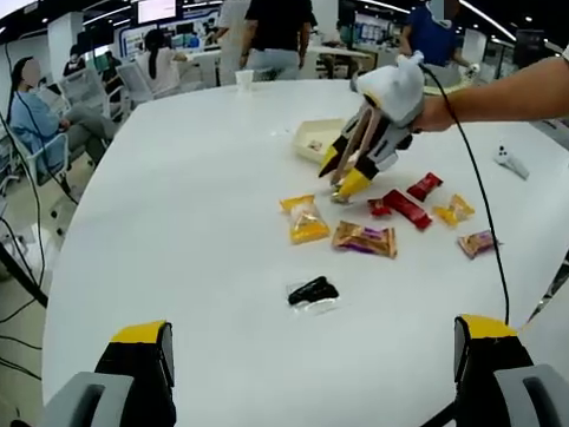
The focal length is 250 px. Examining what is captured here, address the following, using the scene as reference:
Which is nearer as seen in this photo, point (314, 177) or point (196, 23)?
point (314, 177)

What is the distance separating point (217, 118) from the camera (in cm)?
66.4

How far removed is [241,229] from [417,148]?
0.467 meters

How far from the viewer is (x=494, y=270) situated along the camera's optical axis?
0.259 metres

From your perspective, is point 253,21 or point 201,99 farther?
point 253,21

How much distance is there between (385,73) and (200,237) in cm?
31.4

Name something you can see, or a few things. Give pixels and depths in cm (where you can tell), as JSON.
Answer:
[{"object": "cable", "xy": [485, 201]}, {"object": "white table", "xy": [185, 210], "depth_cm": 36.6}, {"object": "candy", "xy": [339, 196]}, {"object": "container", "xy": [314, 137], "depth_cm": 53.4}]

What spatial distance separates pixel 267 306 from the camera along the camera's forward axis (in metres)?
0.252

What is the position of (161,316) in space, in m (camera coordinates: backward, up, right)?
(-0.236, -0.113, -0.138)

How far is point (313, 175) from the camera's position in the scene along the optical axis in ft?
1.428

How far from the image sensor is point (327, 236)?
1.059ft

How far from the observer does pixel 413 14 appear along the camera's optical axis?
109.0 centimetres

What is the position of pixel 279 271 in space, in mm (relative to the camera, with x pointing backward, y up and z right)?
(-285, -68, -7)

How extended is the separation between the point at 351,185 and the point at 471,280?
21.3cm

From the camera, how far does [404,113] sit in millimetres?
261

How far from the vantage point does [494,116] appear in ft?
0.792

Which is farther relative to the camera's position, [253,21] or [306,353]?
[253,21]

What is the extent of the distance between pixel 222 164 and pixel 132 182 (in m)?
0.190
